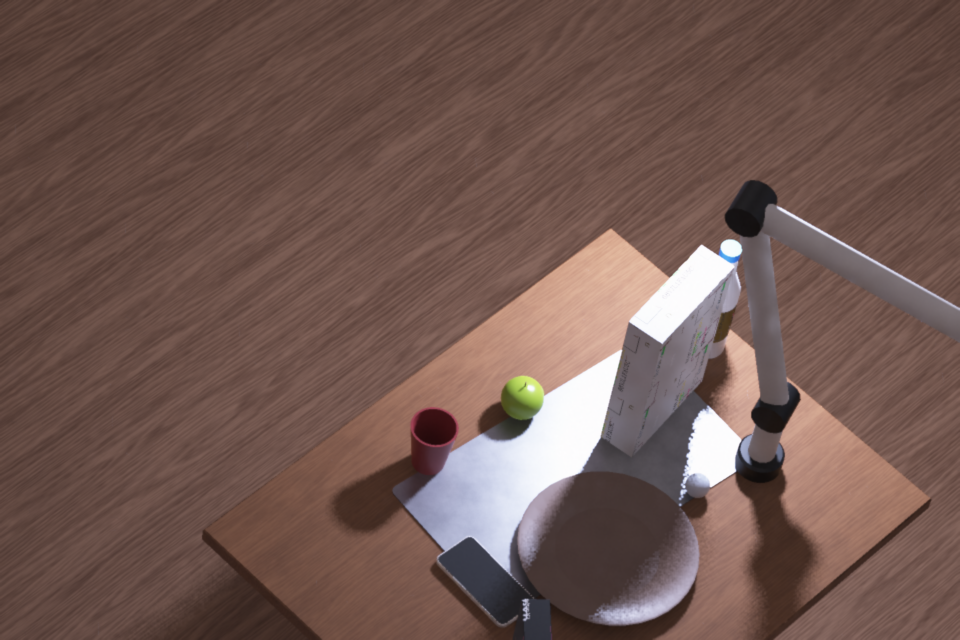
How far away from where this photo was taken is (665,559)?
531.4 centimetres

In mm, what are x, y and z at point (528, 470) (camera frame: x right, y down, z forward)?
(70, 218, 5386)

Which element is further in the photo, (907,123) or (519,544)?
(907,123)

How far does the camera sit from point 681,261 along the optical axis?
6.429 meters

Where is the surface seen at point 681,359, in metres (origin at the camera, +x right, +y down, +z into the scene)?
(0.289, 0.057, 5.341)

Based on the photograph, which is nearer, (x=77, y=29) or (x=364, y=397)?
(x=364, y=397)

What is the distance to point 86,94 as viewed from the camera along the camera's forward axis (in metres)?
6.495

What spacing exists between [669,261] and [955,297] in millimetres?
501

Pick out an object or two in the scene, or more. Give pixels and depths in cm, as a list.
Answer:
- plate (608,548): 531.7 cm
- box (666,350): 524.0 cm

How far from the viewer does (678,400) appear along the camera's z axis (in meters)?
5.464

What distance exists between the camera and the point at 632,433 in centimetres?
538.1

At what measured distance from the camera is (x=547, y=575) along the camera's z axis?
17.285 feet

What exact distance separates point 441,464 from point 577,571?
25.1cm

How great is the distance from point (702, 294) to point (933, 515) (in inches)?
42.31

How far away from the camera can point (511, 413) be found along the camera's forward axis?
5410 millimetres

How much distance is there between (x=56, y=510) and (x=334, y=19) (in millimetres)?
1169

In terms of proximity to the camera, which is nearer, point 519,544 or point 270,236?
point 519,544

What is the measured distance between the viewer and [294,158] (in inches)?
254.50
